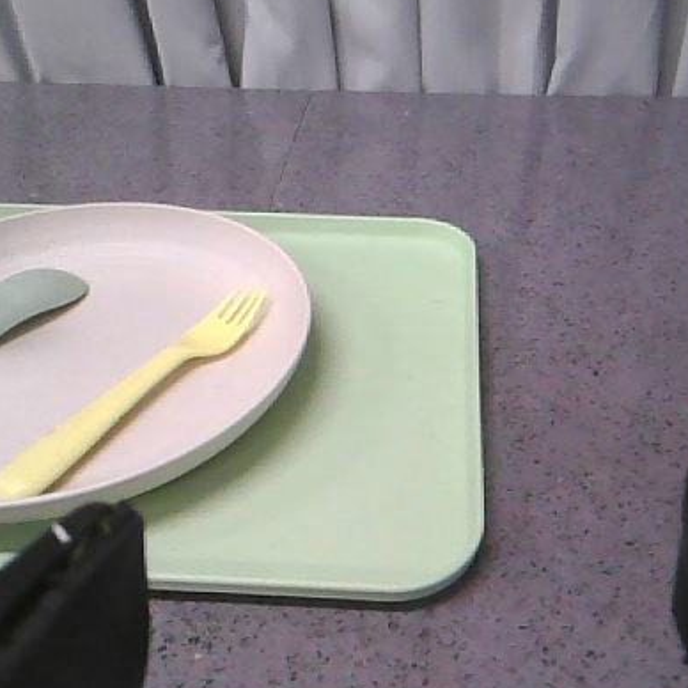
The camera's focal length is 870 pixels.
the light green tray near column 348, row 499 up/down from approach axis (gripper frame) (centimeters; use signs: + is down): 12.2
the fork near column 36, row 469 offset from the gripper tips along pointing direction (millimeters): 217
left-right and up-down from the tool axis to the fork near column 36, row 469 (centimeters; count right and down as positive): (-14.9, 11.3)
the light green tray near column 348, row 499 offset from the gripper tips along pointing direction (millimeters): 208
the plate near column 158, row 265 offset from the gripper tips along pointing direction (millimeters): 365
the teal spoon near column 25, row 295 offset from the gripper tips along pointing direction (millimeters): 319
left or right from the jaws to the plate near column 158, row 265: left
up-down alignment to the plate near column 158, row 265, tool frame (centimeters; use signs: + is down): 7.0
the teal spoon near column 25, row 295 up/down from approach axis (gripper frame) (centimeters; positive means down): 7.2
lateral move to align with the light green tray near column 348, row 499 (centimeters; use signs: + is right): -2.1
